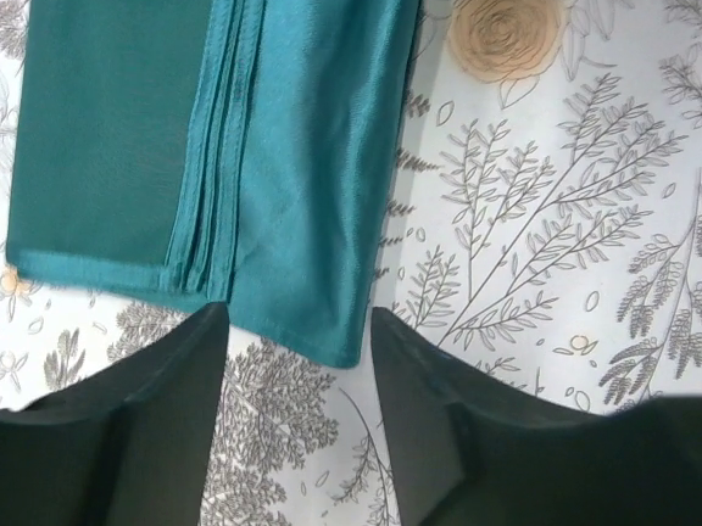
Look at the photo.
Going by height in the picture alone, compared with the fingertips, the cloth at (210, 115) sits higher.
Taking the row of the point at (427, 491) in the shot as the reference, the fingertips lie above it.
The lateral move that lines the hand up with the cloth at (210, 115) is 3.4 centimeters left.
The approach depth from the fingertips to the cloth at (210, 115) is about 7.7 centimeters.
